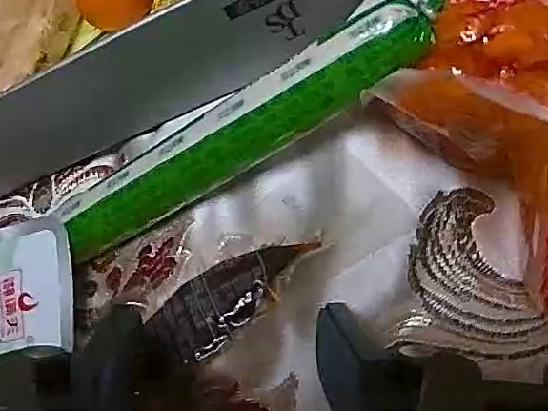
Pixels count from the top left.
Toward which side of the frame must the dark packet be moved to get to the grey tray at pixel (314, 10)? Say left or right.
right
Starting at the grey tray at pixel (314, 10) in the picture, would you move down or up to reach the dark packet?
down
